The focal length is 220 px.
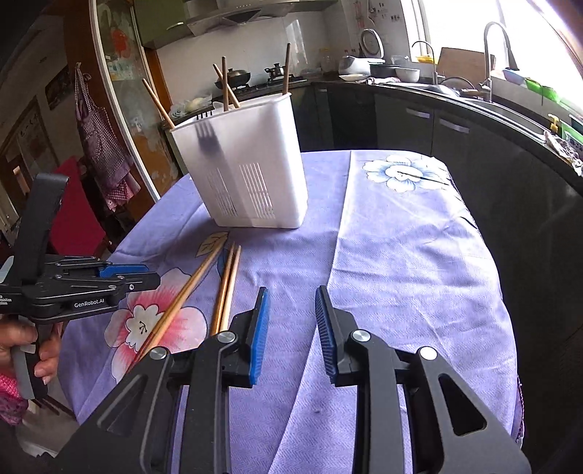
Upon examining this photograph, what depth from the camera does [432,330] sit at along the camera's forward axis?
15.2 cm

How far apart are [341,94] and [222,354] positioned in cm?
148.8

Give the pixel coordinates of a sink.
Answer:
(507, 113)

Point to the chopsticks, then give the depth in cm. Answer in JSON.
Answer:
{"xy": [229, 288], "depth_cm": 23.0}

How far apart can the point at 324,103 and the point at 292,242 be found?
160.7 centimetres

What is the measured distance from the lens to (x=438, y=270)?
0.633 ft

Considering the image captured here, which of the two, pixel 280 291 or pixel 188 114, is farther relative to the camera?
pixel 188 114

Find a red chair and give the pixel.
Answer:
[73,204]

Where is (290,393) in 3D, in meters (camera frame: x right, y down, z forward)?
(0.001, 0.118, 0.145)

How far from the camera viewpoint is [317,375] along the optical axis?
15.3 centimetres

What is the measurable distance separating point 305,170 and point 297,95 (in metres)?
1.555

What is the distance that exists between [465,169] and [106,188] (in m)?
1.809

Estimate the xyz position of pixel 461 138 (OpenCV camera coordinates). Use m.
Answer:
(0.543, -0.323, 0.499)

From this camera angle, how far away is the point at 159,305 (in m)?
0.235

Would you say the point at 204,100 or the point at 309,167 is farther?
the point at 204,100

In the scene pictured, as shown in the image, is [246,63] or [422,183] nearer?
[422,183]

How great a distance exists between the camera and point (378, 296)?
19.2cm

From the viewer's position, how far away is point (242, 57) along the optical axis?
1625 mm

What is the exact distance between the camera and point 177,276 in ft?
0.872

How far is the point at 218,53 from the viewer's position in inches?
60.29

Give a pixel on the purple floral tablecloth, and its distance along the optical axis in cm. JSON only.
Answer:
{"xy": [400, 255], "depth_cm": 21.9}
